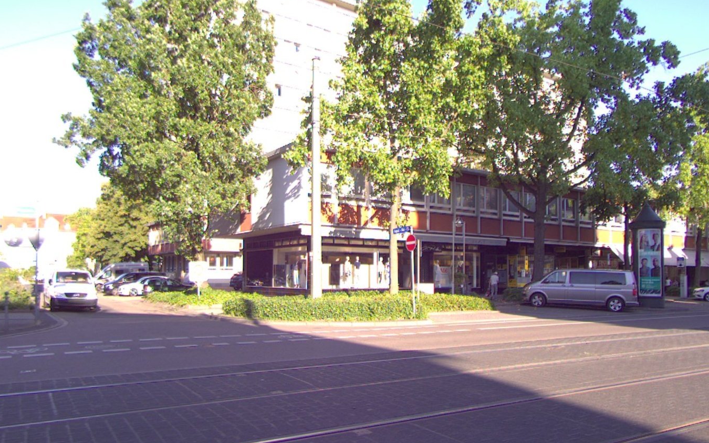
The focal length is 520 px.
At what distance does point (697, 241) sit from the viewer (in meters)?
52.1

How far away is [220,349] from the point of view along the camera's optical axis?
1201cm

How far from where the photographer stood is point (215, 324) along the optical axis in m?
19.9

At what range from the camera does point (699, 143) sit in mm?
42829

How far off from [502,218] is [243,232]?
1765 cm

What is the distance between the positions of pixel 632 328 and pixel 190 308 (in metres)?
18.6

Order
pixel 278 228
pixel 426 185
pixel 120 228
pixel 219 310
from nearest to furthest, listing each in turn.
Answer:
pixel 219 310 → pixel 426 185 → pixel 278 228 → pixel 120 228

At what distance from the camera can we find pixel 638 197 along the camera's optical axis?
37.4 meters

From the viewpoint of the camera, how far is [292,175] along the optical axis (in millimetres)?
27088

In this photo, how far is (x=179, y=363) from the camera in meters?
9.84

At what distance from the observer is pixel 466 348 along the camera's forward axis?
12079 mm

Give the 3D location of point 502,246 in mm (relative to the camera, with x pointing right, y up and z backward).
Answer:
(11315, -1916, -40771)

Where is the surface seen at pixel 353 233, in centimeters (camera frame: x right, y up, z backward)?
(-9, -65, -2886)

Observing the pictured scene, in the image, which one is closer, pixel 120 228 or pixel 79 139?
pixel 79 139

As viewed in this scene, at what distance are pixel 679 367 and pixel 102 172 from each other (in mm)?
30876

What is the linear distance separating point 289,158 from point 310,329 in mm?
8784

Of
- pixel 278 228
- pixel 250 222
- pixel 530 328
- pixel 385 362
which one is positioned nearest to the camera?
pixel 385 362

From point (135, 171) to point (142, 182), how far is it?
99cm

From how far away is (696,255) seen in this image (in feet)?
167

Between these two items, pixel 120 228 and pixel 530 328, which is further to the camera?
pixel 120 228

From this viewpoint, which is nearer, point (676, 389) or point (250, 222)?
point (676, 389)

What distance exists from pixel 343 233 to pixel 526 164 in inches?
429

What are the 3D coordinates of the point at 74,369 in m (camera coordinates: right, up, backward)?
(-5.20, -2.63, -9.10)
